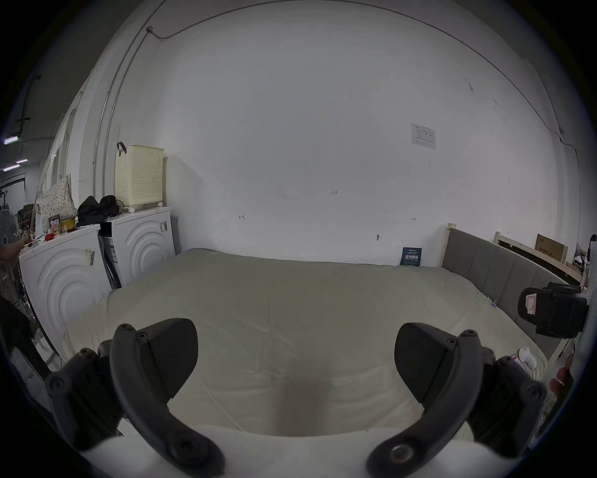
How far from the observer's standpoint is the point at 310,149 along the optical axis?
3.497 ft

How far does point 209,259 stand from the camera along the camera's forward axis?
3.561ft

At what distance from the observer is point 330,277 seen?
94.9 cm

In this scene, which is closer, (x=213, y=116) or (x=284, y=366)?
(x=284, y=366)

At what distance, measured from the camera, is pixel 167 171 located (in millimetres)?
1191

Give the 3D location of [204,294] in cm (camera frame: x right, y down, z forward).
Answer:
(-41.7, 24.4, 68.8)

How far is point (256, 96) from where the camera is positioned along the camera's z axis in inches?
38.75

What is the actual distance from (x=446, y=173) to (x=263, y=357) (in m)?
1.60

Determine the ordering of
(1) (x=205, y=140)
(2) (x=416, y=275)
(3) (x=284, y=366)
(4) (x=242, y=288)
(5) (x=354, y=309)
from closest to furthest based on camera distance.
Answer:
(3) (x=284, y=366) < (5) (x=354, y=309) < (4) (x=242, y=288) < (2) (x=416, y=275) < (1) (x=205, y=140)

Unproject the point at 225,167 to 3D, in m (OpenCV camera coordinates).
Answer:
(-0.531, -0.523, 1.147)

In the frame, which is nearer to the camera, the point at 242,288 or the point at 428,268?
the point at 242,288

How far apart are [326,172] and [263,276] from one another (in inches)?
29.84

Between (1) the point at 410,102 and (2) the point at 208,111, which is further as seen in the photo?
(2) the point at 208,111

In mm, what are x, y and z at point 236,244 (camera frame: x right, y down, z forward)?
(-475, 33, 1283)

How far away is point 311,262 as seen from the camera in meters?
1.16

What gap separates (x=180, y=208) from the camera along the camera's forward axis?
1265 mm

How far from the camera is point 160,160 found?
106.5cm

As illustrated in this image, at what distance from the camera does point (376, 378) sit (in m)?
0.35

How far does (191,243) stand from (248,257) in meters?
0.59

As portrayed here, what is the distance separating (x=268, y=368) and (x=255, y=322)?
7.76 inches

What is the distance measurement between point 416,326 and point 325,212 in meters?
1.13

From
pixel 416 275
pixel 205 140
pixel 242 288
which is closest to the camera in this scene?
pixel 242 288

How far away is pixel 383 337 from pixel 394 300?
0.882 ft
